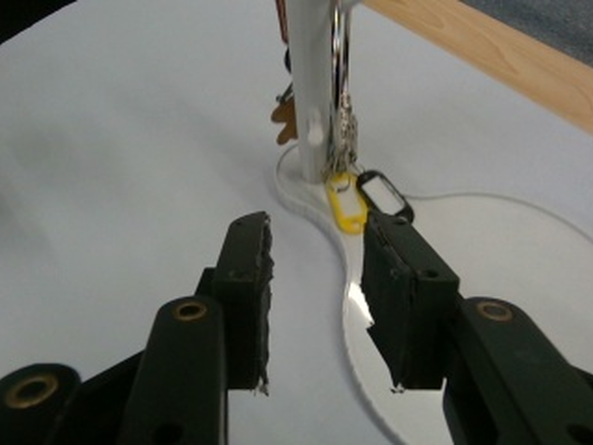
The yellow key tag measures 21 mm across.
